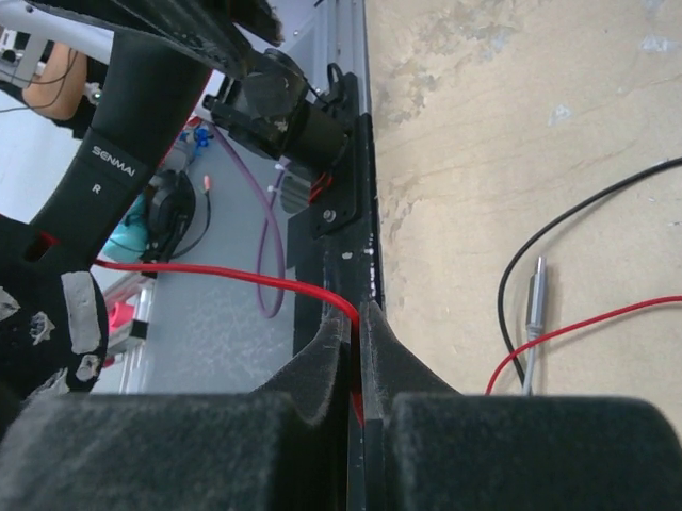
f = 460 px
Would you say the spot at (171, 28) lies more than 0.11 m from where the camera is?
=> Yes.
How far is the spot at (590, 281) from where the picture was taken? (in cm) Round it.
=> That's 28 cm.
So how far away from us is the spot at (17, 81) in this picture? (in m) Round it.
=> Looks like 1.03 m.
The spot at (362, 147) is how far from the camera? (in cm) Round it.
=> It's about 49 cm away.
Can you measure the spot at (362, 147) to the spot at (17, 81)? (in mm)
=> Roughly 938 mm in a straight line.
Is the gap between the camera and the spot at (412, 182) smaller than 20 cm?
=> No.
